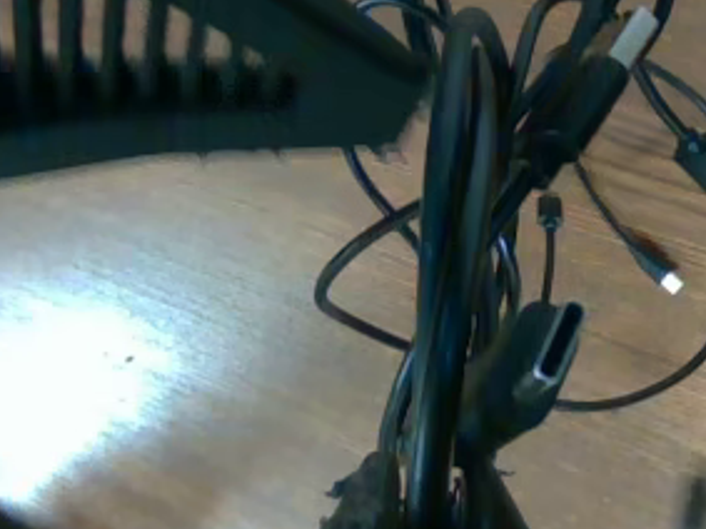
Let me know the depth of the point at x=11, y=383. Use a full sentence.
In this image, the depth of the point at x=11, y=383 is roughly 21.7 inches.
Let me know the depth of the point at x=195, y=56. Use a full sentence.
In this image, the depth of the point at x=195, y=56 is roughly 3.7 inches.
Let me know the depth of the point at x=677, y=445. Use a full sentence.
In this image, the depth of the point at x=677, y=445 is roughly 14.1 inches.
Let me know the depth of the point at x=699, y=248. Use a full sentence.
In this image, the depth of the point at x=699, y=248 is roughly 13.7 inches.
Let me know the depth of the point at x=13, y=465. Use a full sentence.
In this image, the depth of the point at x=13, y=465 is roughly 21.7 inches.
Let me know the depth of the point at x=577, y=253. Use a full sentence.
In this image, the depth of the point at x=577, y=253 is roughly 14.7 inches.
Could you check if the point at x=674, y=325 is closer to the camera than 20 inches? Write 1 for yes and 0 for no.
1
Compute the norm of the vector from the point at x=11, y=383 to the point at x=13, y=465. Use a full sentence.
A string stretched from the point at x=11, y=383 to the point at x=13, y=465 would measure 2.1 inches.
